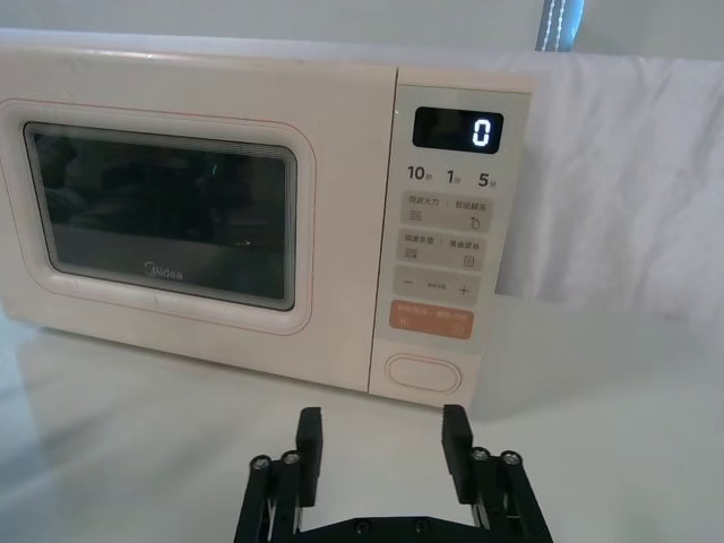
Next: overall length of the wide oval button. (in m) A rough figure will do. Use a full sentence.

The length of the wide oval button is about 0.06 metres.

